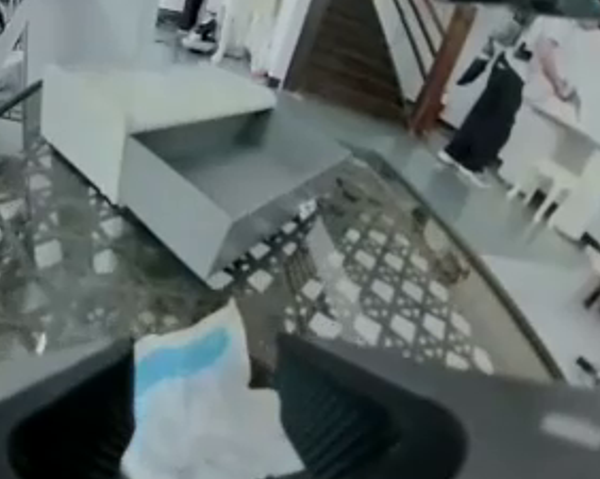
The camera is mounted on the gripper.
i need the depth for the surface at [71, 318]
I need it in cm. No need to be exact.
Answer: about 16 centimetres
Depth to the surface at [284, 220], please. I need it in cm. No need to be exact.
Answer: about 29 centimetres
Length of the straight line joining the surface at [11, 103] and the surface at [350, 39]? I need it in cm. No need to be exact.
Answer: about 339 centimetres
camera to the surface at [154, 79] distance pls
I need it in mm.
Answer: about 291 millimetres
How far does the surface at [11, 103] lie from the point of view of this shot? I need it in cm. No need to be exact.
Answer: about 26 centimetres
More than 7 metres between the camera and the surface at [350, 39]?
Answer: no
